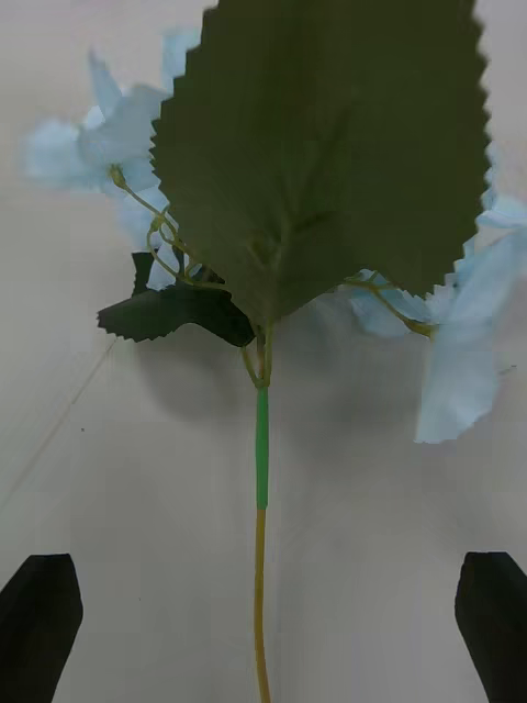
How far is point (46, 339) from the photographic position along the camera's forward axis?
0.26 meters

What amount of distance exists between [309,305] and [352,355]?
32 millimetres

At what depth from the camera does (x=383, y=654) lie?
5.80 inches

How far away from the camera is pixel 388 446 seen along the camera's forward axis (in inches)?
6.60

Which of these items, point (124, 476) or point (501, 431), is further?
point (124, 476)

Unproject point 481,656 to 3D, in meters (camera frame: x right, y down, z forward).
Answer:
(0.045, 0.062, 0.087)

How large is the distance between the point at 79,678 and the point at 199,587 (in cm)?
6.9

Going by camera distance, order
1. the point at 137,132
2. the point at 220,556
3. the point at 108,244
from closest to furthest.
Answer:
1. the point at 137,132
2. the point at 220,556
3. the point at 108,244

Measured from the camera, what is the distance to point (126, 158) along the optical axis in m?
0.13

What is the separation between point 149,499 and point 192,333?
0.08 metres

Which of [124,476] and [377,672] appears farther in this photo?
[124,476]

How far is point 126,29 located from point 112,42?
15 millimetres

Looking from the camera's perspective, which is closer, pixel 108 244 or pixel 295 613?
pixel 295 613

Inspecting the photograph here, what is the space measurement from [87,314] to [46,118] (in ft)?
0.64

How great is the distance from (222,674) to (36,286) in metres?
0.24

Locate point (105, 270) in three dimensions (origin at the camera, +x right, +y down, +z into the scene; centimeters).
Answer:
(-9.1, -4.9, 25.7)

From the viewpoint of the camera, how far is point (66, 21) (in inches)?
14.65

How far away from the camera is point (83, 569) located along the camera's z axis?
0.20m

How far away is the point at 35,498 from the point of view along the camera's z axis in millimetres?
225

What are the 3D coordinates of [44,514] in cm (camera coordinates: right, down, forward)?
(-10.9, 8.3, 21.9)

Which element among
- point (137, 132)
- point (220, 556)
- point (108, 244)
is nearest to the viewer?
point (137, 132)

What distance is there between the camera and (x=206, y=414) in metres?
0.20

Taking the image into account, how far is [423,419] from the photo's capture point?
0.17 metres
